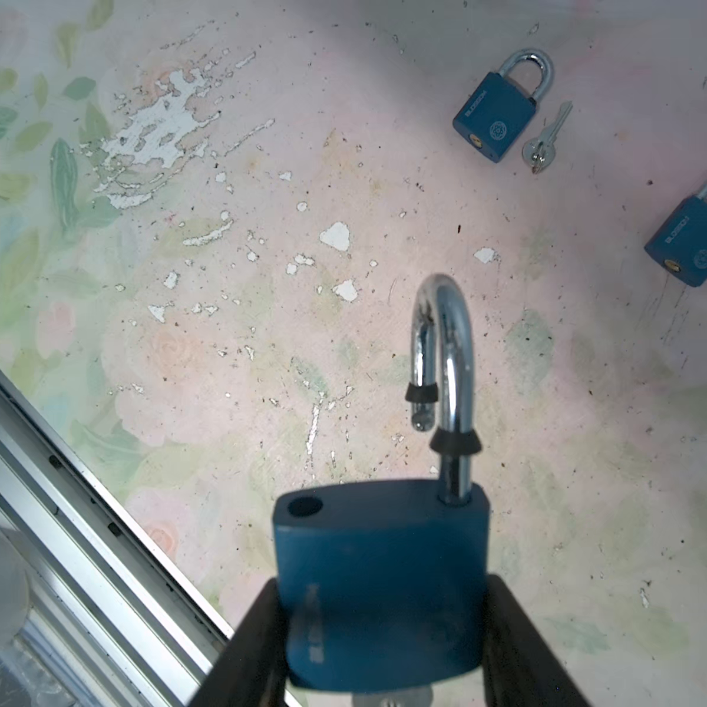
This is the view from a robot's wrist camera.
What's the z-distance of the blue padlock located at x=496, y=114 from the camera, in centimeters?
approximately 24.6 cm
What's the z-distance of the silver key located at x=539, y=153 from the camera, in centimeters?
approximately 25.4 cm
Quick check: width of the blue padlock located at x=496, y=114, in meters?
approximately 0.038 m
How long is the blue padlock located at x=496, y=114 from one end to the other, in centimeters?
approximately 7.1 cm
